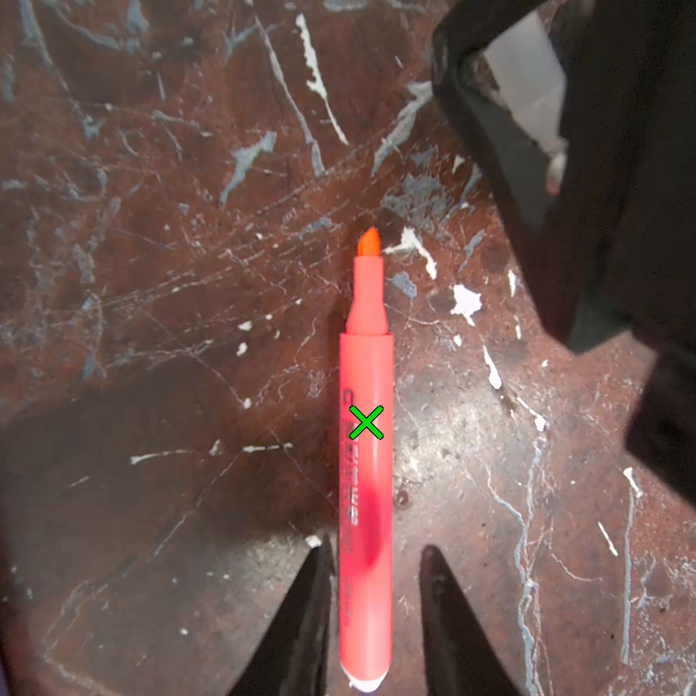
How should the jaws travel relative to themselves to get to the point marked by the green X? Shift 1 millimeter to the left, 24 millimeters up and 24 millimeters forward.
